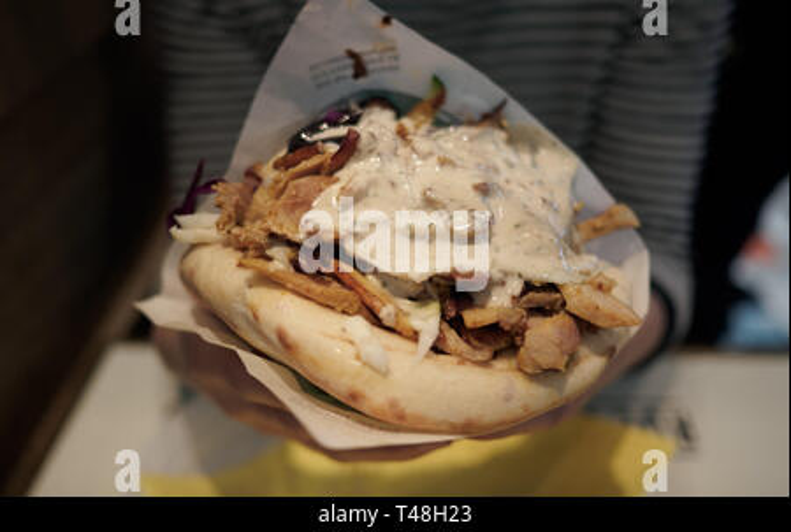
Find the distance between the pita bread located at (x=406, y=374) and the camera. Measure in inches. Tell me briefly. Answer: The pita bread located at (x=406, y=374) lies at roughly 13.1 in from the camera.
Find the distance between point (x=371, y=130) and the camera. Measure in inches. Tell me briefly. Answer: Point (x=371, y=130) lies at roughly 14.6 in from the camera.
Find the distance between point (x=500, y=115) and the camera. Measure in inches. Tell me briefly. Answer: Point (x=500, y=115) lies at roughly 15.7 in from the camera.
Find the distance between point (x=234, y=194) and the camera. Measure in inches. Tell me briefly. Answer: Point (x=234, y=194) lies at roughly 14.8 in from the camera.
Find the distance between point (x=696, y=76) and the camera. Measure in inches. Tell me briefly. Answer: Point (x=696, y=76) lies at roughly 19.1 in from the camera.
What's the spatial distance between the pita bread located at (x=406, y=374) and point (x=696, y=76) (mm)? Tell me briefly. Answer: The Euclidean distance from the pita bread located at (x=406, y=374) to point (x=696, y=76) measures 281 mm.
